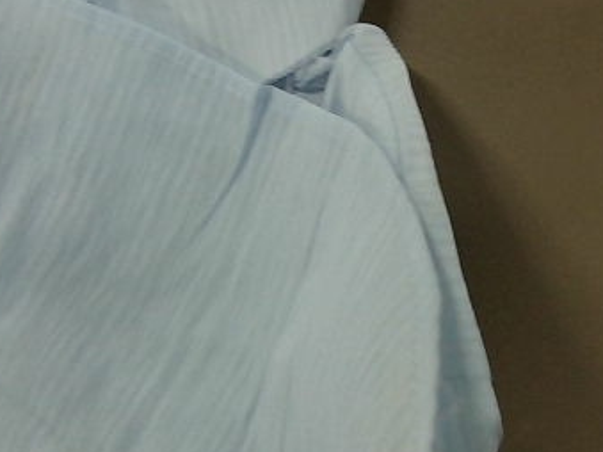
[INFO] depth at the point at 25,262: 12.7 in
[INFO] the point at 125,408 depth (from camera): 12.3 in
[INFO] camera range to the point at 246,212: 11.8 in
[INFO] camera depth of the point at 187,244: 12.1 in
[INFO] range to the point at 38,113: 12.7 in
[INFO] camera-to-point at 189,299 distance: 12.1 in
